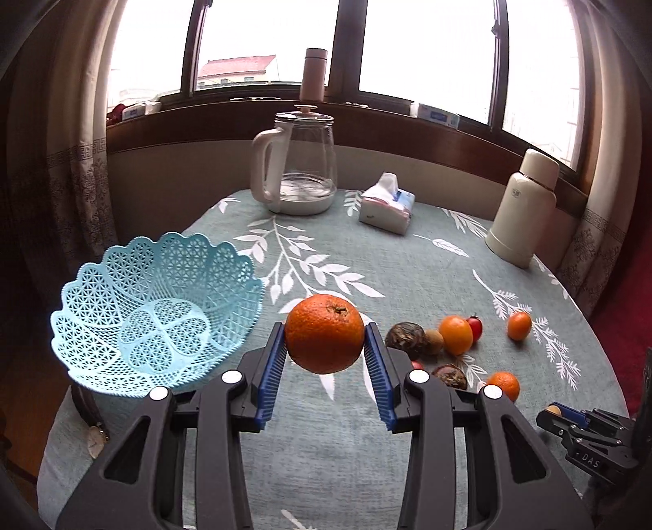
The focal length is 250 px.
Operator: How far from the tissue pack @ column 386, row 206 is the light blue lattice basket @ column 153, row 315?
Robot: 402 mm.
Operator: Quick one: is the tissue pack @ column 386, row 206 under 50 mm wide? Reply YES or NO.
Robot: NO.
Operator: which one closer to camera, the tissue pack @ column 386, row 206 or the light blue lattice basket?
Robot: The light blue lattice basket.
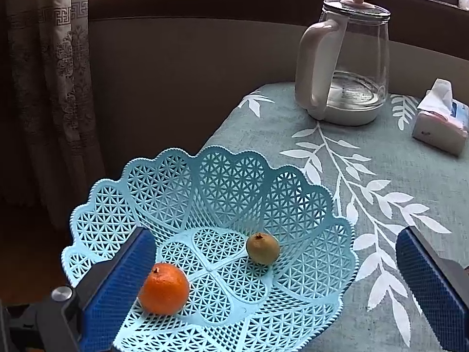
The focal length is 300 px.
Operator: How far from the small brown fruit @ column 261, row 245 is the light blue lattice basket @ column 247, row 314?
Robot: 59 mm.
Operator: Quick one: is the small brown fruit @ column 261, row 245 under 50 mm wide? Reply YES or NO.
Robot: YES.
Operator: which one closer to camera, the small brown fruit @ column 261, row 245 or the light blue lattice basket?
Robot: The light blue lattice basket.
